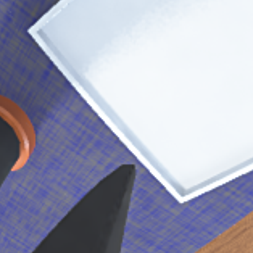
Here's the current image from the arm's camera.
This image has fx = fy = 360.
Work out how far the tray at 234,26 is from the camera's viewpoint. about 27.1 cm
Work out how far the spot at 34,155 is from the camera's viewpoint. about 39.9 cm
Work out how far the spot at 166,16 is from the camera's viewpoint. about 28.0 cm
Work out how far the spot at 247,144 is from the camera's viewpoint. about 32.7 cm
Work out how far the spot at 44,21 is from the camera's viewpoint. about 29.6 cm
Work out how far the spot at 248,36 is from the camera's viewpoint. about 27.2 cm
